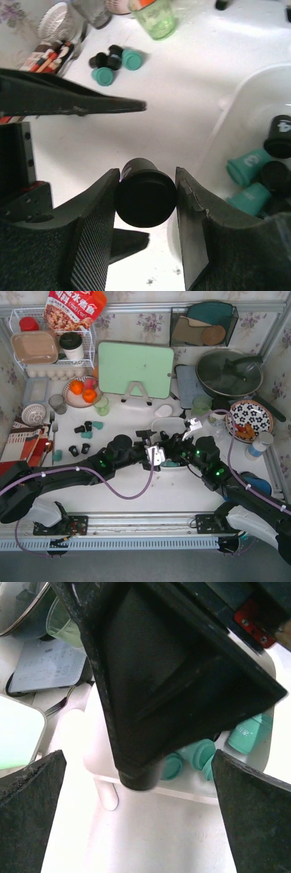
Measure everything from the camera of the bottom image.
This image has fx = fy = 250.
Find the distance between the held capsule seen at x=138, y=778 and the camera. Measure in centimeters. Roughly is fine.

The camera is 13 centimeters from the held capsule seen at x=138, y=778.

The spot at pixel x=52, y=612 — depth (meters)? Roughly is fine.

0.37 meters from the camera.

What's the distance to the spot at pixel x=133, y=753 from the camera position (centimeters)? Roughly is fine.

Roughly 11 centimeters.

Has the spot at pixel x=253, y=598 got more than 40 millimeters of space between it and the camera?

Yep

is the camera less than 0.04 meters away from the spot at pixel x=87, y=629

Nope

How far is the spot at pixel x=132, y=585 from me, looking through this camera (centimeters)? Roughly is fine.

7 centimeters from the camera.

